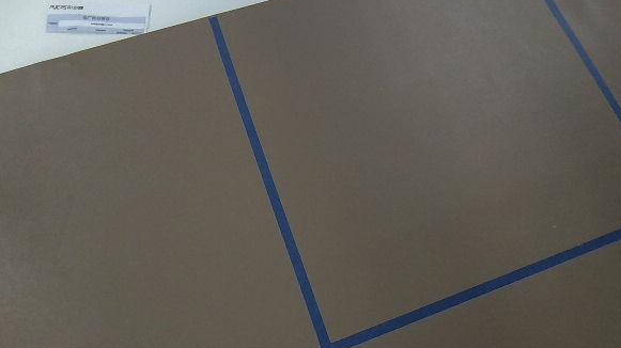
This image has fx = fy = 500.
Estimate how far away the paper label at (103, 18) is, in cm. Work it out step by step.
Actual size: about 13.9 cm
Edges: (47, 17), (148, 19)
Apparent size = sqrt((148 - 47)^2 + (19 - 17)^2) = 101 px
Depth = focal length * actual size / apparent size = 500 * 13.9 / 101 = 68.8 cm
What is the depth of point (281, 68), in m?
0.569
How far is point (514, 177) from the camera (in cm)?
53.6
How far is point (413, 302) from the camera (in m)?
0.487
